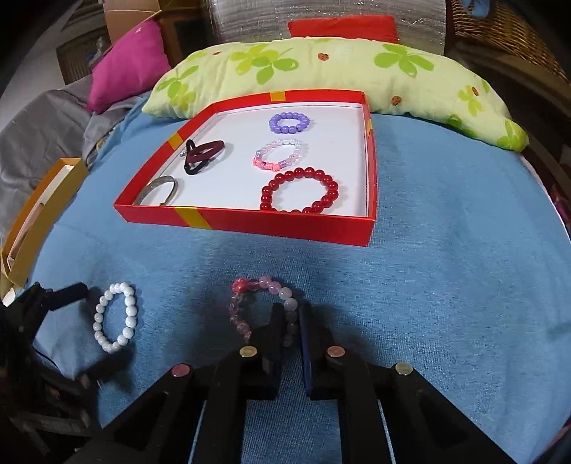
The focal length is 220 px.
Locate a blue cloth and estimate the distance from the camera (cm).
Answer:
(446, 286), 12.3 cm

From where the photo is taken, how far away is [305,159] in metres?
0.209

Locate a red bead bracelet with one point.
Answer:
(298, 195)

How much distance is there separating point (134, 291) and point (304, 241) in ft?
0.498

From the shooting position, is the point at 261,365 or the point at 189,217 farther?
the point at 189,217

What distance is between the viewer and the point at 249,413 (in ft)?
0.328

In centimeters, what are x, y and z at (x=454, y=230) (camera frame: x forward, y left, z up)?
(14.8, -14.2, 1.8)

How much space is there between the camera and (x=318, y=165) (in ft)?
0.657

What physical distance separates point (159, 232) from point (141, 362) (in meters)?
0.122

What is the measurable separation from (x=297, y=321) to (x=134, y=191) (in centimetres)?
24.5

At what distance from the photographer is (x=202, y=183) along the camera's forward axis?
214mm

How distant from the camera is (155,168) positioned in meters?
0.241

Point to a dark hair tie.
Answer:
[203,155]

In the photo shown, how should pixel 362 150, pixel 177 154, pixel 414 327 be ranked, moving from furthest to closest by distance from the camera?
pixel 177 154
pixel 362 150
pixel 414 327

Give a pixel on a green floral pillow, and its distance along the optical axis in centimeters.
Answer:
(321, 68), 26.0 centimeters

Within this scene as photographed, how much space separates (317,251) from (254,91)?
1.065ft

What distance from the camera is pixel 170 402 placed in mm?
49

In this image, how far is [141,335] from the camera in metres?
0.132

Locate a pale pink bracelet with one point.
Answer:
(277,157)

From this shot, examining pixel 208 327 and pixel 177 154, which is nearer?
pixel 208 327

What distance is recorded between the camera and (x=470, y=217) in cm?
15.5

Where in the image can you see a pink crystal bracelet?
(244, 287)

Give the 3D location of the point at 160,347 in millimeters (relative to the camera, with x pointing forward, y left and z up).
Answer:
(126, 92, -69)
